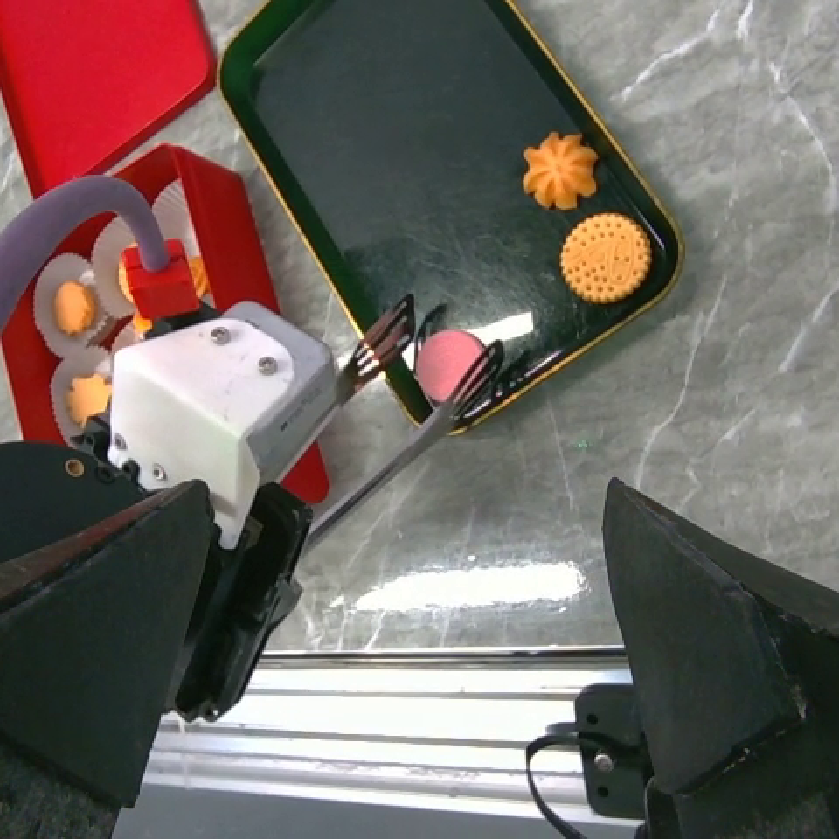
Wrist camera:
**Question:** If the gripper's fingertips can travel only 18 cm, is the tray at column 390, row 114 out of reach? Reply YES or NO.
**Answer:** YES

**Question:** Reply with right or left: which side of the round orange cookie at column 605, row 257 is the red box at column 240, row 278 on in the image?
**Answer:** left

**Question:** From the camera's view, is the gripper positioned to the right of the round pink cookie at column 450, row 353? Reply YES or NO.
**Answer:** NO

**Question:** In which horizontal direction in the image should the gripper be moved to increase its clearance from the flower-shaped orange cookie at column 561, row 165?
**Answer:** left

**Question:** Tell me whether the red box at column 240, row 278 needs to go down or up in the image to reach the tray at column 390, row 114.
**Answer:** up

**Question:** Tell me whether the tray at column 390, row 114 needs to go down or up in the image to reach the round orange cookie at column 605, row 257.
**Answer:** down

